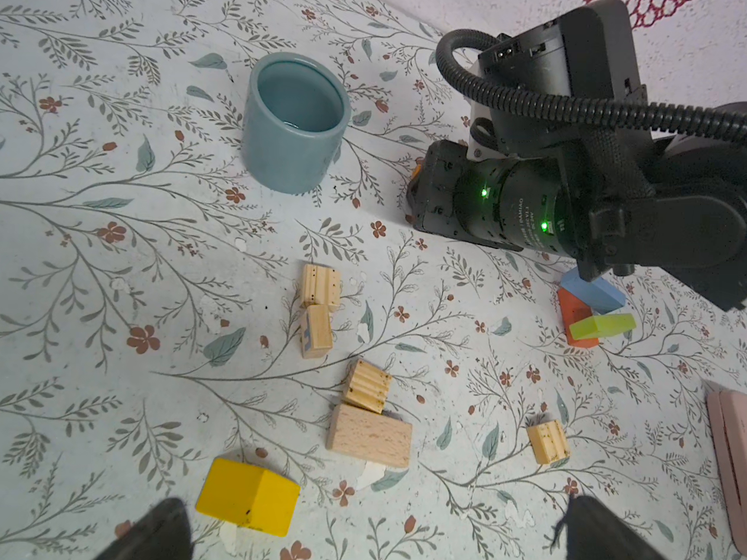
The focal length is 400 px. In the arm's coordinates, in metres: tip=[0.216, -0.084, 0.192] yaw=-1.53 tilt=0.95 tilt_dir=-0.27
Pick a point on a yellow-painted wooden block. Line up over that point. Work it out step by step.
Yellow-painted wooden block: pixel (247, 497)
Where the gripper would land: (265, 500)
Error right in the image ≈ -0.011 m
Error up in the image ≈ 0.001 m
Image right, in the arm's axes = (cos(yaw), sin(yaw)) = (cos(-1.53), sin(-1.53)) = (0.041, -0.999)
Image up, in the arm's axes = (-sin(yaw), cos(yaw)) = (0.999, 0.041)
Move = error right * image right + error up * image up = -0.011 * (0.041, -0.999) + 0.001 * (0.999, 0.041) = (0.001, 0.011) m
New position = tip + move = (0.216, -0.084) + (0.001, 0.011) = (0.217, -0.073) m
Distance to move = sqrt(0.001^2 + 0.011^2) = 0.011 m
Lined up before the move (within 0.02 m)? 0.011 < 0.02, so yes
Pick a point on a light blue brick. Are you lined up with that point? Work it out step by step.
Light blue brick: pixel (595, 294)
Where the gripper would land: (265, 500)
Error right in the image ≈ 0.314 m
Error up in the image ≈ 0.173 m
Image right, in the arm's axes = (cos(yaw), sin(yaw)) = (cos(-1.53), sin(-1.53)) = (0.041, -0.999)
Image up, in the arm's axes = (-sin(yaw), cos(yaw)) = (0.999, 0.041)
Move = error right * image right + error up * image up = 0.314 * (0.041, -0.999) + 0.173 * (0.999, 0.041) = (0.186, -0.307) m
New position = tip + move = (0.216, -0.084) + (0.186, -0.307) = (0.402, -0.391) m
Distance to move = sqrt(0.186^2 + (-0.307)^2) = 0.359 m
Lined up (within 0.02 m)? 0.359 >= 0.02, so no
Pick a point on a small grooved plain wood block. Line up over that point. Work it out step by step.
Small grooved plain wood block: pixel (367, 386)
Where the gripper would land: (265, 500)
Error right in the image ≈ 0.067 m
Error up in the image ≈ 0.069 m
Image right, in the arm's axes = (cos(yaw), sin(yaw)) = (cos(-1.53), sin(-1.53)) = (0.041, -0.999)
Image up, in the arm's axes = (-sin(yaw), cos(yaw)) = (0.999, 0.041)
Move = error right * image right + error up * image up = 0.067 * (0.041, -0.999) + 0.069 * (0.999, 0.041) = (0.072, -0.064) m
New position = tip + move = (0.216, -0.084) + (0.072, -0.064) = (0.288, -0.148) m
Distance to move = sqrt(0.072^2 + (-0.064)^2) = 0.096 m
Lined up before the move (within 0.02 m)? 0.096 >= 0.02, so no
